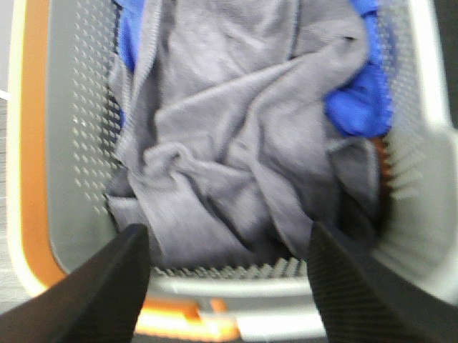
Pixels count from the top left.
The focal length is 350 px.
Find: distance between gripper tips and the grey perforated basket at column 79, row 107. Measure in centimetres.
22cm
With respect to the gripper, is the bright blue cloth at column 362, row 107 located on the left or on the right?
Right
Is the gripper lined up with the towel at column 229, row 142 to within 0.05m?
Yes
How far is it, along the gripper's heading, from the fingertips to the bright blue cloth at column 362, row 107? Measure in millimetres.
172mm
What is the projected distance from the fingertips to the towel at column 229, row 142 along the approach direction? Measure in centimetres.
18cm
